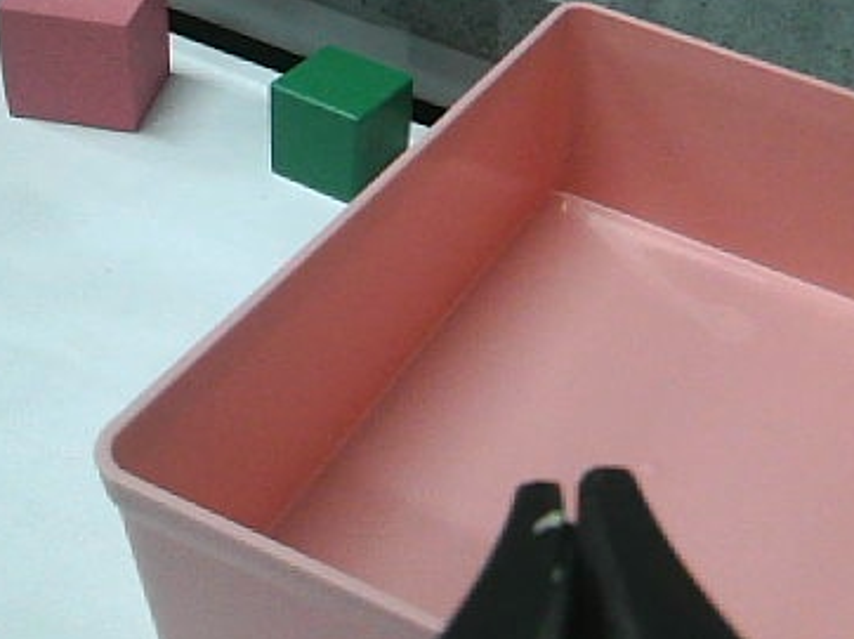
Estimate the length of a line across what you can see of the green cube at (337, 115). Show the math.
True size: about 6.6 cm
Edge pixels: (312, 186), (359, 58)
Size in the image = sqrt((359 - 312)^2 + (186 - 58)^2) = 136 px
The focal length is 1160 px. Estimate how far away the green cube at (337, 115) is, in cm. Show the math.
Depth = focal length * true size / size in the image = 1160 * 6.6 / 136 = 56.3 cm
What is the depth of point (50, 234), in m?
0.506
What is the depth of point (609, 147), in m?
0.557
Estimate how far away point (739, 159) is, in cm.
53.4
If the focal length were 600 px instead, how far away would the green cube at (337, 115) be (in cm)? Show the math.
Depth = focal length * true size / size in the image = 600 * 6.6 / 136 = 29.1 cm
